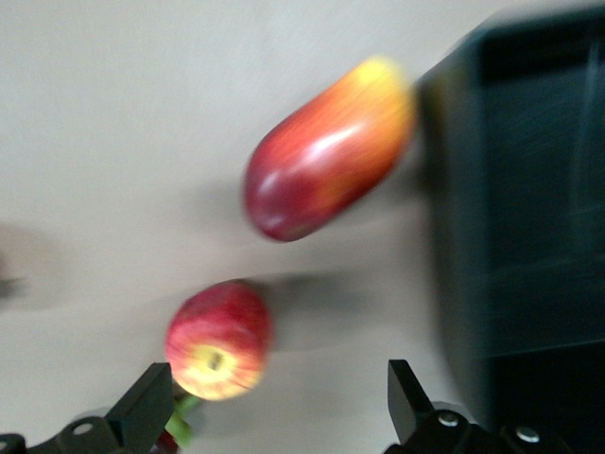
Input: In the gripper's frame of reference, is the mango @ 326,152 up or down from the jaws' axis, and how much?
Options: 100 millimetres up | 100 millimetres down
Output: 100 millimetres up
Input: In the gripper's frame of reference, is the box @ 530,208 up or down from the jaws' axis, and how much?
Options: 70 millimetres down | 70 millimetres up
Output: 70 millimetres up
Input: Which way is the box @ 530,208, left or right of the gripper jaws?
Options: right | left
Output: right
Input: what is distance of the box @ 530,208 to the camera
Options: 134 millimetres | 486 millimetres | 70 millimetres | 255 millimetres
Output: 255 millimetres
Input: can u tell if the mango @ 326,152 is left or right of gripper
Options: right | left
Output: right
Input: If the hand keeps moving straight where it points, how far until the fingertips are level with the mango @ 326,152?
Options: 37 millimetres | 180 millimetres | 82 millimetres | 17 millimetres
Output: 37 millimetres
